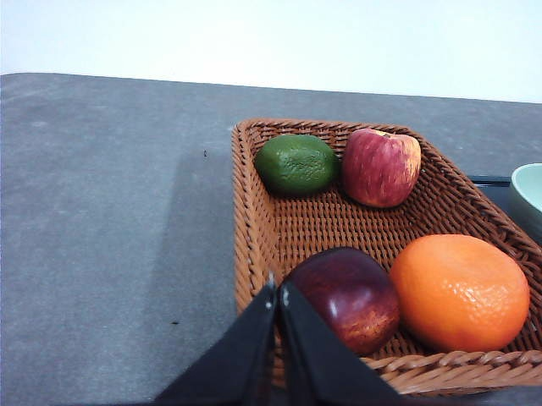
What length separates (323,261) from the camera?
0.21 metres

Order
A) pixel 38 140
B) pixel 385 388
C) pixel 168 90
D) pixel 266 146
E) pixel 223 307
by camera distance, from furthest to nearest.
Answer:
pixel 168 90 > pixel 38 140 > pixel 266 146 > pixel 223 307 > pixel 385 388

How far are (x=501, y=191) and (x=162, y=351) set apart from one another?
0.40 m

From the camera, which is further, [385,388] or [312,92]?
[312,92]

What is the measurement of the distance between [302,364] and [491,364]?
0.14m

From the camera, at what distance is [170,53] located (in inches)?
26.29

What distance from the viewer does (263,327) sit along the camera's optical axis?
3.77 inches

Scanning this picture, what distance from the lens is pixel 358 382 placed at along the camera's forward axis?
0.07 metres

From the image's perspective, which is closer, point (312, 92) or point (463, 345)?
point (463, 345)

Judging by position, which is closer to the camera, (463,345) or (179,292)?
(463,345)

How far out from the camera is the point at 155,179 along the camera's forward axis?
1.323 feet

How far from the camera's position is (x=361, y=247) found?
12.61 inches

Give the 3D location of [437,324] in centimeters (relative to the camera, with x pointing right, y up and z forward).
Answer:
(8.4, -6.6, 20.9)

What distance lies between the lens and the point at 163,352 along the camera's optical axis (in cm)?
23.5

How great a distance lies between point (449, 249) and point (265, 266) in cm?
11.1

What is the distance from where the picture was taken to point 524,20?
69.2cm

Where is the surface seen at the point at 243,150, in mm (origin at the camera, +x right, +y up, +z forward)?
(-33, 45, 331)

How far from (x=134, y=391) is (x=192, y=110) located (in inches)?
17.49

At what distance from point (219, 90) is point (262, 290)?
61.0 centimetres

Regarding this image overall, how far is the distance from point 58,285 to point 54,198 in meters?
0.12

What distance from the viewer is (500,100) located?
0.79m

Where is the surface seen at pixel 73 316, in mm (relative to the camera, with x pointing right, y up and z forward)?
(-135, -74, 251)

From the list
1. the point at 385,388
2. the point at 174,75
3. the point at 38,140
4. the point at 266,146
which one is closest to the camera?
the point at 385,388
